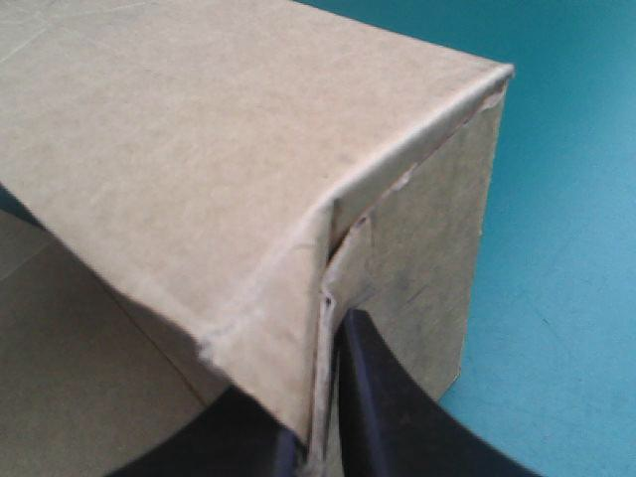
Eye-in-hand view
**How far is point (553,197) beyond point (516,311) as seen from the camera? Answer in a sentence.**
The depth of point (553,197) exceeds that of point (516,311) by 4.0 cm.

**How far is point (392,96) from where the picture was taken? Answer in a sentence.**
From the viewpoint of this photo, point (392,96) is 11.8 cm away.

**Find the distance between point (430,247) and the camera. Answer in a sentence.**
Point (430,247) has a depth from the camera of 14.3 cm.

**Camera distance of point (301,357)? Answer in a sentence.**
The camera sees point (301,357) at a depth of 8.8 cm.

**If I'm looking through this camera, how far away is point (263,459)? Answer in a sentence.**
The z-distance from the camera to point (263,459) is 6.2 cm.

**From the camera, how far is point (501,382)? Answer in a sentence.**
The distance from the camera to point (501,382) comes out to 24.6 cm.

